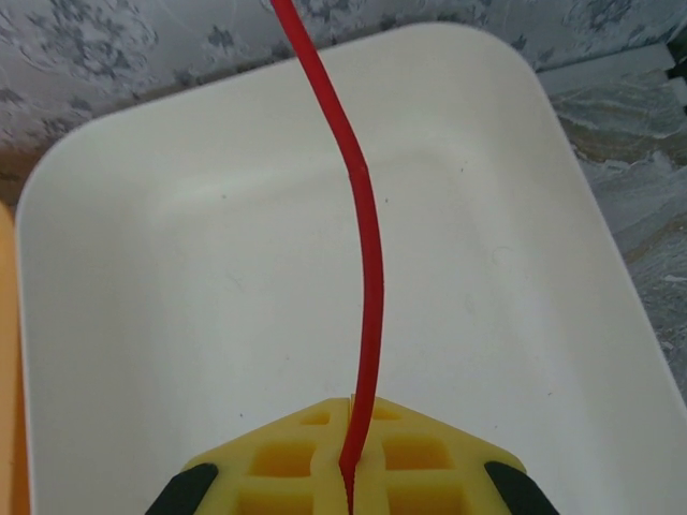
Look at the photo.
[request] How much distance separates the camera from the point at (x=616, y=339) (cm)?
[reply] ~17.5cm
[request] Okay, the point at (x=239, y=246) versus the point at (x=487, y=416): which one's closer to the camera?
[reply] the point at (x=487, y=416)
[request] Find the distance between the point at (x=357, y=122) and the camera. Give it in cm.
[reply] ~24.5cm
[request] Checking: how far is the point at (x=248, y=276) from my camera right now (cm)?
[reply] ~25.6cm
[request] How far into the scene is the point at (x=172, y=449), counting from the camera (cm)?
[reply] ~23.2cm
